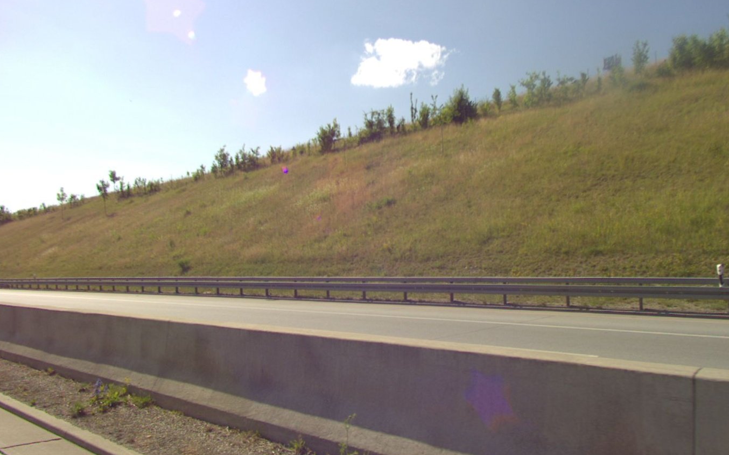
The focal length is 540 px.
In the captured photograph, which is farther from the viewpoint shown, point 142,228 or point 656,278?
point 142,228

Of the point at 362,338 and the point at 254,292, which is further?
the point at 254,292

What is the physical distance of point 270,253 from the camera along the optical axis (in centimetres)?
3175

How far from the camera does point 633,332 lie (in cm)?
1053

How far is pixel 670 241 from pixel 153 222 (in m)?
50.9

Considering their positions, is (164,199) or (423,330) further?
(164,199)

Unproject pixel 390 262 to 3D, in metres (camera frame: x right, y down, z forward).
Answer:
(1.20, 1.59, 24.95)

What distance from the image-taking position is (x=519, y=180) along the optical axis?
29.1 metres

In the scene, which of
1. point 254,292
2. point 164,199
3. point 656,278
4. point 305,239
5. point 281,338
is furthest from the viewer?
point 164,199

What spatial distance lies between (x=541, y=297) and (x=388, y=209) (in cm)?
1559

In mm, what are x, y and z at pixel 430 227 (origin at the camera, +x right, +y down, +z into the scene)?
(3270, 16, 26784)

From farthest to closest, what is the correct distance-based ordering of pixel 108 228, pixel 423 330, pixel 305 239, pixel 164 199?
pixel 164 199 > pixel 108 228 > pixel 305 239 > pixel 423 330

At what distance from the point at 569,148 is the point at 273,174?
35.3 metres

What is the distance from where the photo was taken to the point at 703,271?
16313mm

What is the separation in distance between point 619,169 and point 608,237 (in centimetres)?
750

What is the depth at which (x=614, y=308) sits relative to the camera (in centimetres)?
1529

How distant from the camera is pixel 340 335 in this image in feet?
34.6

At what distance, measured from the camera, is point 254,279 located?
96.6 ft

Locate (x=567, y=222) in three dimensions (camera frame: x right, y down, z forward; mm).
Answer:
(8142, -162, 21883)

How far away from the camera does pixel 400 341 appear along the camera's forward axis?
953 centimetres

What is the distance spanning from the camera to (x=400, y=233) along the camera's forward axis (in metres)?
27.8

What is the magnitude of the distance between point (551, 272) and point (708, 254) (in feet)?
15.4

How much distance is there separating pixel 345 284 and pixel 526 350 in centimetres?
1340
